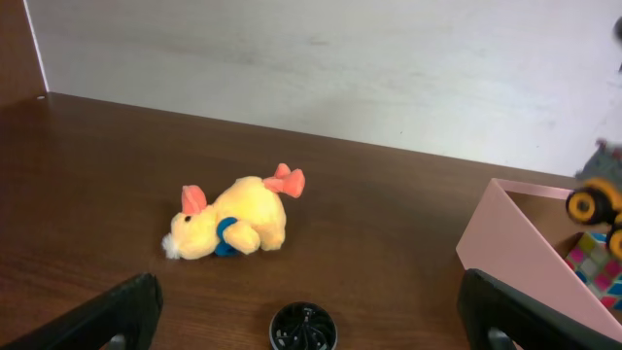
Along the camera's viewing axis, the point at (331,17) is 51.5 cm out.
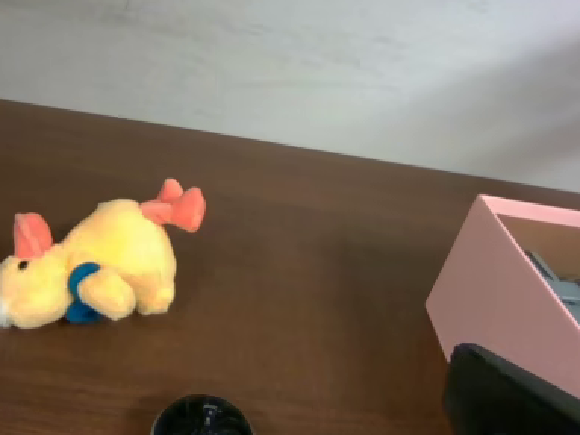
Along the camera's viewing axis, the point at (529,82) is 61.3 cm out.
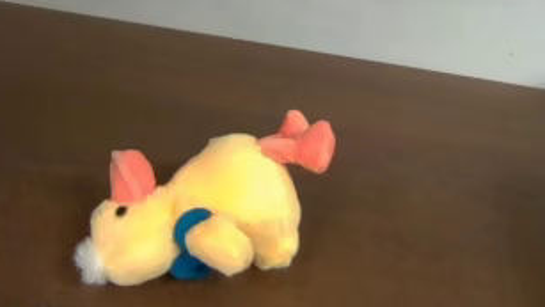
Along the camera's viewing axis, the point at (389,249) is 36.2 cm out.
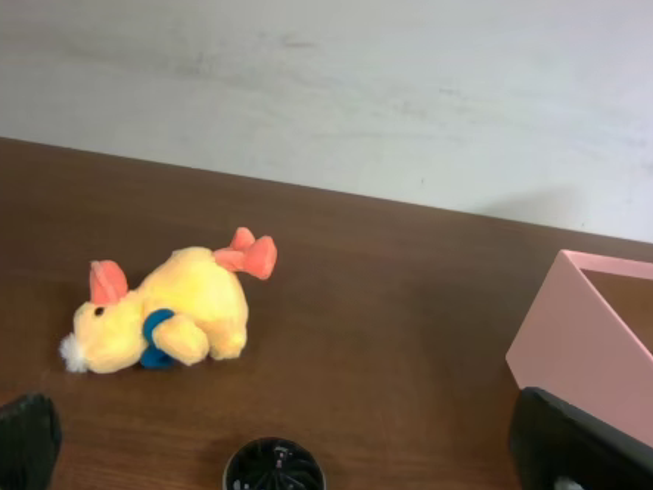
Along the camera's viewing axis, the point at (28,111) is 57.0 cm out.
